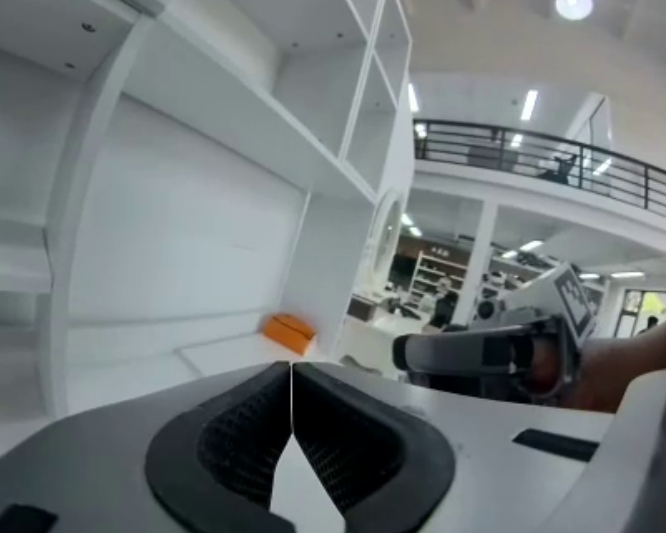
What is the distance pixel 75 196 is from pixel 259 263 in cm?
59.6

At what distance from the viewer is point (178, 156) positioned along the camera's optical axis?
0.40m

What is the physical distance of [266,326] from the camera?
0.76 metres

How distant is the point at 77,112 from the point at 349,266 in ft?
2.38

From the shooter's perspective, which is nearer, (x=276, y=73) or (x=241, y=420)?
(x=241, y=420)

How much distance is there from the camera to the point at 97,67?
163 millimetres

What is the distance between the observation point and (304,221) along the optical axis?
2.726ft

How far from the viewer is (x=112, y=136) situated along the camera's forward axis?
0.28m

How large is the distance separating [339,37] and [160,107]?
425mm

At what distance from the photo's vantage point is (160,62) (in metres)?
0.19

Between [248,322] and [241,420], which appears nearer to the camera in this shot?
[241,420]

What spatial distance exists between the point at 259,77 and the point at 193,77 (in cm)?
36.0

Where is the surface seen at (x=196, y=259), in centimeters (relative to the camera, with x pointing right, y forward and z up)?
(-30.9, 52.0, 1.1)

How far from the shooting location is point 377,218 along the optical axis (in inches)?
60.80

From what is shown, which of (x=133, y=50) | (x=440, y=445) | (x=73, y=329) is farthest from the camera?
(x=73, y=329)

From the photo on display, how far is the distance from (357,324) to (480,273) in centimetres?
293.6

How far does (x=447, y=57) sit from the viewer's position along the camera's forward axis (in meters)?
3.28

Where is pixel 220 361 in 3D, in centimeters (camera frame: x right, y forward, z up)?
(-25.7, 53.7, -22.9)

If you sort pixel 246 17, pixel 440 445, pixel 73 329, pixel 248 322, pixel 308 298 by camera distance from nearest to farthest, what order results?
1. pixel 440 445
2. pixel 73 329
3. pixel 246 17
4. pixel 248 322
5. pixel 308 298

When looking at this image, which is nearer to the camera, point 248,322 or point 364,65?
point 364,65

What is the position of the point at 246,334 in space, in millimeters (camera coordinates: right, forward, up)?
(-254, 720, -210)

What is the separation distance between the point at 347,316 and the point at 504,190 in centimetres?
339.9

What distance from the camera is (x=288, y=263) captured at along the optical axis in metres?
0.85
